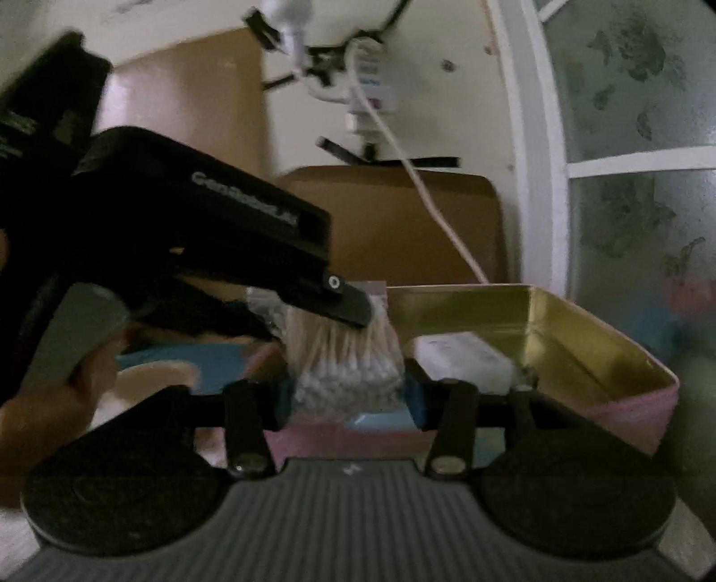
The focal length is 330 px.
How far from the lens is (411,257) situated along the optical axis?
0.458 meters

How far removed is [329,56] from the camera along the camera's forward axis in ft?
1.420

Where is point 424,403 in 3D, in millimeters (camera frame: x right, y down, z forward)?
(22, 34, 92)

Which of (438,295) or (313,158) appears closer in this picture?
(438,295)

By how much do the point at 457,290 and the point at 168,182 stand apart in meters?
0.384

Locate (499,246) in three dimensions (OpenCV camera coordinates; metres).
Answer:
(0.221, -0.060, 0.457)

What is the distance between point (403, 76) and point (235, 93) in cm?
26.7

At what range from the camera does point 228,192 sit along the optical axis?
9.4cm

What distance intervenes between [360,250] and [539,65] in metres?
0.428

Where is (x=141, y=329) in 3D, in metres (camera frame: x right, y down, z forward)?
(-0.344, 0.070, 0.470)

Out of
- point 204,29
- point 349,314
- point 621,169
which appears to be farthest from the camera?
point 204,29

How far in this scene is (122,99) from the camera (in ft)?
1.410

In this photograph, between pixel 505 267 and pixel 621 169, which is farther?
pixel 505 267

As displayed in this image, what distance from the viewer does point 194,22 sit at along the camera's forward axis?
41.5cm

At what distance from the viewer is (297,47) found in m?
0.358

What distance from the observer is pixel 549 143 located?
16.34 inches

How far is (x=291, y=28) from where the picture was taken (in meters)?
0.351

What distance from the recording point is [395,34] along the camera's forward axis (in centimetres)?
43.1

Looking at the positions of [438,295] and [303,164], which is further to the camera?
[303,164]

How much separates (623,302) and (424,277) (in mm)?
279

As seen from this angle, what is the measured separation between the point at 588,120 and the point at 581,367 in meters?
0.323

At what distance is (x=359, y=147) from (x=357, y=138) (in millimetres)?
15

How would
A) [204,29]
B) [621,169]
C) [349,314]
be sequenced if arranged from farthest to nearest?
[204,29]
[621,169]
[349,314]
